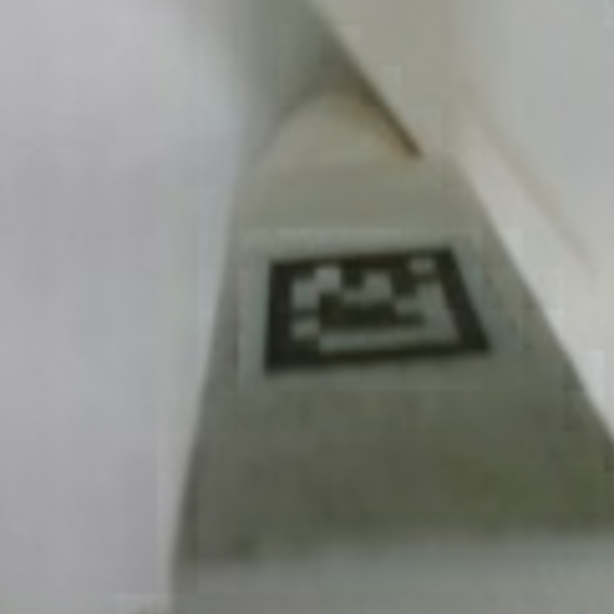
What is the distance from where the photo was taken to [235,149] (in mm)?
138

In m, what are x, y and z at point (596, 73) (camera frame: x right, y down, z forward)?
(0.041, -0.018, 0.111)

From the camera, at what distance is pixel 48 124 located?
0.14 m

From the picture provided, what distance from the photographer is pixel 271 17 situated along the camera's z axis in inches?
5.30

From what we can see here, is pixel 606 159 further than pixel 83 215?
No

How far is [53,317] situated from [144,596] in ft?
0.11

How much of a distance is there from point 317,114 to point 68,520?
0.203 feet

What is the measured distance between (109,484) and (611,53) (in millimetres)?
95

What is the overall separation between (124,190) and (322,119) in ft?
0.12

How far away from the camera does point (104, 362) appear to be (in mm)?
144

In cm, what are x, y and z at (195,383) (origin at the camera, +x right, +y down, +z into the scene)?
(-2.0, 0.8, 14.5)

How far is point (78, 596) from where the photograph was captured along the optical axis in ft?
0.50

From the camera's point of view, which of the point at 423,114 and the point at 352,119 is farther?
the point at 352,119

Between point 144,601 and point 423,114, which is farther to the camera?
point 144,601

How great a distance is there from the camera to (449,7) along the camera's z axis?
0.360ft

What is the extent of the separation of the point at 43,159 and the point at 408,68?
2.55 inches

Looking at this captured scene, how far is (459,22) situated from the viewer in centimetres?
11.0

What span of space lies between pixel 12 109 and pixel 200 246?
3.4 centimetres

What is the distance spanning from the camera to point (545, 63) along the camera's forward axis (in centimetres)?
11.1

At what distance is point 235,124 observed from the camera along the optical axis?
0.451 ft

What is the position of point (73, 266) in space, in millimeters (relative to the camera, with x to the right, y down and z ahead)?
(-41, -4, 141)
